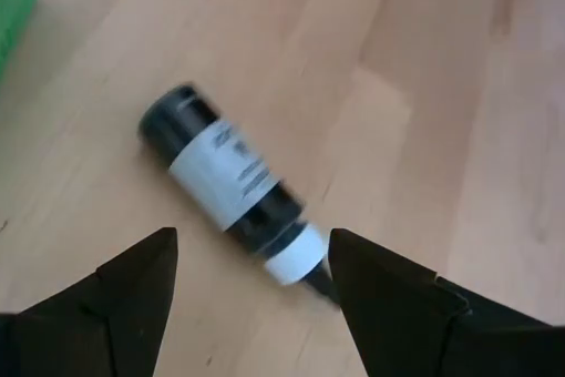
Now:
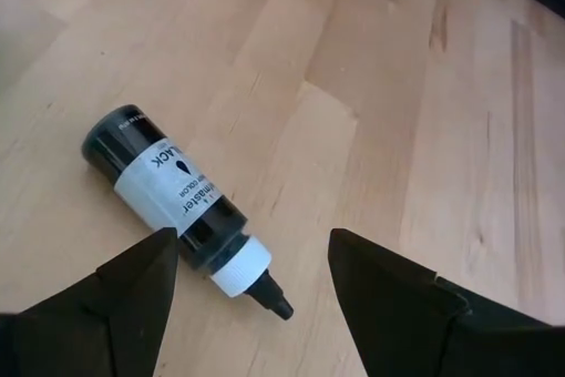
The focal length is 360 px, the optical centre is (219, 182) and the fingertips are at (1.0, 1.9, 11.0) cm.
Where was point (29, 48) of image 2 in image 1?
[82, 25]
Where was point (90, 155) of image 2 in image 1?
[146, 135]
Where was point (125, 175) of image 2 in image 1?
[182, 157]
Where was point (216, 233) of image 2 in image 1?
[273, 219]
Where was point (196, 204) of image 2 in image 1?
[253, 189]
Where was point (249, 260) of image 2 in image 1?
[304, 248]
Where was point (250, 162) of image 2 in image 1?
[302, 147]
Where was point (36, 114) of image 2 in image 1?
[90, 90]
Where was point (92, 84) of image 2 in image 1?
[144, 63]
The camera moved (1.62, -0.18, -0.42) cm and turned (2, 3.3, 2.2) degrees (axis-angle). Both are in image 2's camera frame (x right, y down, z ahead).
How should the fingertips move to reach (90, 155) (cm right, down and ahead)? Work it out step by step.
Same point in image 1: (146, 135)
Lens distortion: small
Without the rotation = (146, 135) rotated by (-2, -3.3, -2.2) degrees = (123, 150)
Shift in x = 123 − 90 = 33 px
Pixels from centre = 123 − 219 = -96 px
Depth = (focal length × move right − pixels from centre × move ahead) ÷ shift = (360 × 1.62 − (-96) × (-0.42)) ÷ 33 = (583.2 − 40.32) ÷ 33 = 542.88 ÷ 33 = 16.5 cm
Right of the camera = (x − centre x) × depth ÷ focal length = (90 − 219) × 16.5 ÷ 360 = -5.9 cm
Down from the camera = (y − centre y) × depth ÷ focal length = (155 − 182) × 16.5 ÷ 360 = -1.2 cm
From the fingertips = (right, down, depth) − fingertips = (-5.9, -1.2, 16.5) − (1.0, 1.9, 11.0) = (-6.9, -3.1, 5.5) cm
Between the fingers? no
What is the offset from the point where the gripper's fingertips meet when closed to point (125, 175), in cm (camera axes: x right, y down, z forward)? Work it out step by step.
Same point in image 1: (182, 157)
Lens distortion: small
Without the rotation = (182, 157) rotated by (-2, -3.3, -2.2) degrees = (160, 171)
Shift in x = 160 − 125 = 35 px
Pixels from centre = 160 − 219 = -59 px
Depth = (focal length × move right − pixels from centre × move ahead) ÷ shift = (360 × 1.62 − (-59) × (-0.42)) ÷ 35 = (583.2 − 24.78) ÷ 35 = 558.42 ÷ 35 = 16.0 cm
Right of the camera = (x − centre x) × depth ÷ focal length = (125 − 219) × 16.0 ÷ 360 = -4.2 cm
Down from the camera = (y − centre y) × depth ÷ focal length = (175 − 182) × 16.0 ÷ 360 = -0.3 cm
From the fingertips = (right, down, depth) − fingertips = (-4.2, -0.3, 16.0) − (1.0, 1.9, 11.0) = (-5.2, -2.2, 5.0) cm
Between the fingers? no
